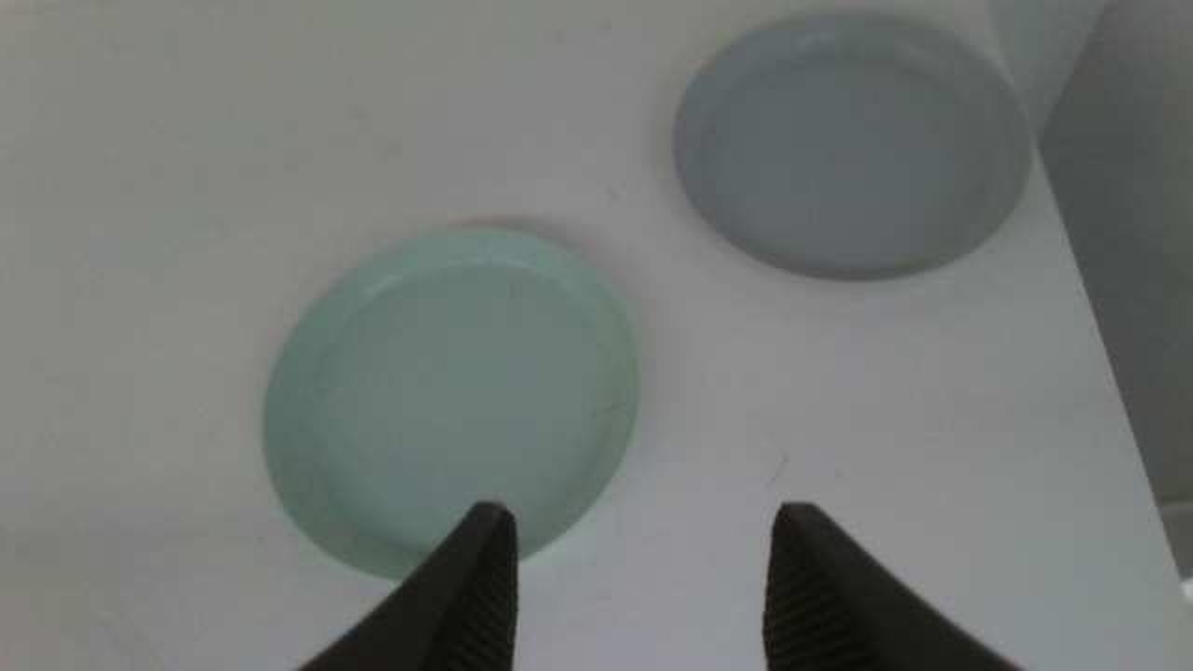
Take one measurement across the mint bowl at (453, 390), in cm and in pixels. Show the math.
True span ≈ 18.6 cm
Edges: (263, 434), (637, 367)
Apparent span = √((637 - 263)² + (434 - 367)²) = 380 px
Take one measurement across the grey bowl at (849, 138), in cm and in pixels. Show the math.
True span ≈ 18.7 cm
Edges: (673, 145), (1029, 145)
Apparent span = 1029 - 673 = 356 px
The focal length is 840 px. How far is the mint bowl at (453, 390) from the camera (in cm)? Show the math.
Distance from the camera = focal length × true span / apparent span = 840 × 18.6 / 380 = 41.1 cm
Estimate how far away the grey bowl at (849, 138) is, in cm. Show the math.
Distance from the camera = focal length × true span / apparent span = 840 × 18.7 / 356 = 44.1 cm
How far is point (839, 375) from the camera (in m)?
0.41
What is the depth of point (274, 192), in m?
0.49
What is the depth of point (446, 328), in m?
0.44
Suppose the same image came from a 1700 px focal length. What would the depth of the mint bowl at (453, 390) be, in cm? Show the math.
Distance from the camera = focal length × true span / apparent span = 1700 × 18.6 / 380 = 83.2 cm
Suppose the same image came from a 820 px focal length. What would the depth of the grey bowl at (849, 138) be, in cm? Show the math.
Distance from the camera = focal length × true span / apparent span = 820 × 18.7 / 356 = 43.1 cm
